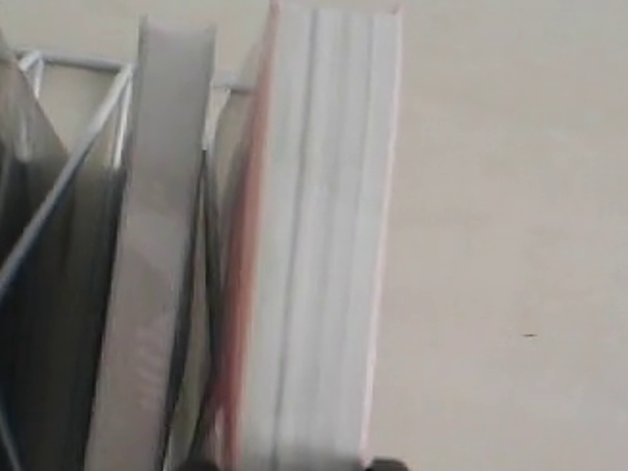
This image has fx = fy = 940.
Seen from the camera, which is farther off, the red book at [319, 243] or the point at [450, 400]?

The point at [450, 400] is farther.

For this image, determine the depth of the point at [120, 2].

371mm, roughly.

camera to the point at [129, 416] distance pls

Roughly 149mm from the viewpoint.

